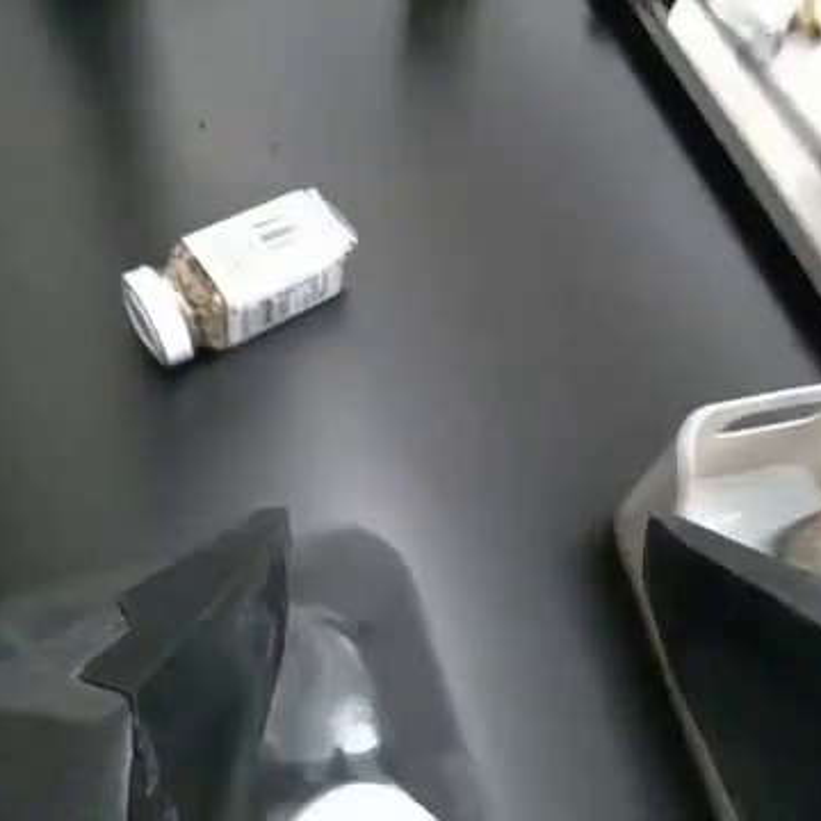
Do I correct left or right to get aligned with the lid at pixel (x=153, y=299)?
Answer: Relative to the gripper, the lid at pixel (x=153, y=299) is on the left.
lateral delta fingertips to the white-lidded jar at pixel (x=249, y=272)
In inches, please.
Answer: The lateral shift required before the jaws line up with the white-lidded jar at pixel (x=249, y=272) is 3.2 in left.
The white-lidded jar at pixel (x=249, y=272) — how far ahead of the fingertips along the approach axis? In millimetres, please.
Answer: Along where the gripper points, the separation between its tips and the white-lidded jar at pixel (x=249, y=272) is 244 mm.
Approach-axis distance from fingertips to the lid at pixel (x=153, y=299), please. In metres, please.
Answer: The along-axis distance from the fingertips to the lid at pixel (x=153, y=299) works out to 0.236 m.
